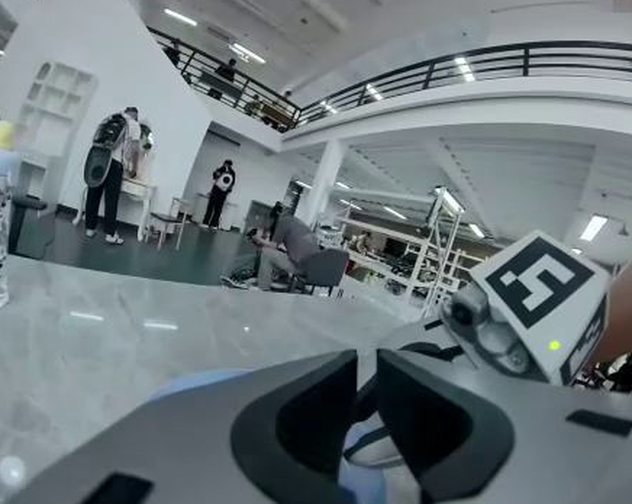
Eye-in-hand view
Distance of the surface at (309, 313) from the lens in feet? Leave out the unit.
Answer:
2.0
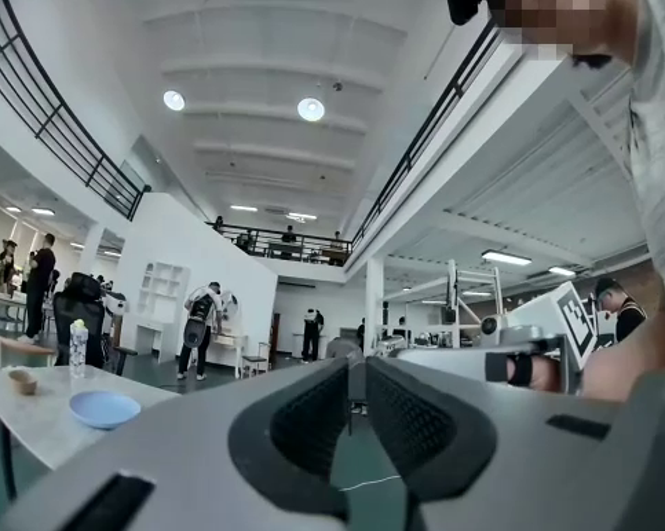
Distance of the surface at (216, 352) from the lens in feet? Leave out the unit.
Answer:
12.3
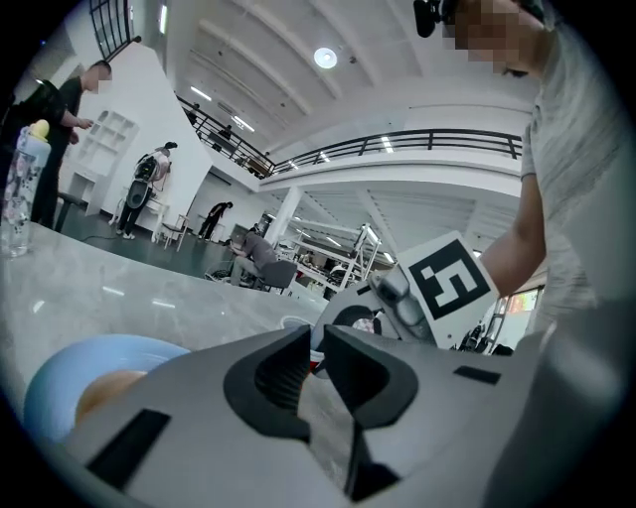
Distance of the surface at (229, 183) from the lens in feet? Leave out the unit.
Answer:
14.6
